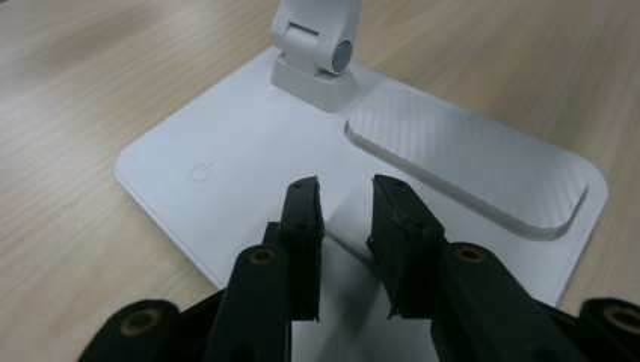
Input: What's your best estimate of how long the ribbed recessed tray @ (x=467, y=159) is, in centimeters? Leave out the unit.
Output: 8.8
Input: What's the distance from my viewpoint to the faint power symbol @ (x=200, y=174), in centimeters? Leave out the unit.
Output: 13.8
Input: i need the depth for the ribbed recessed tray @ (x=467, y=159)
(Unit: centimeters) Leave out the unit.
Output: 12.2
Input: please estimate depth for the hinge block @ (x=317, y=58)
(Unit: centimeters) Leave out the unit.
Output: 13.9
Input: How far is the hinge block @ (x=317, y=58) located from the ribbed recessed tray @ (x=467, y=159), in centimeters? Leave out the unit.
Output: 7.3
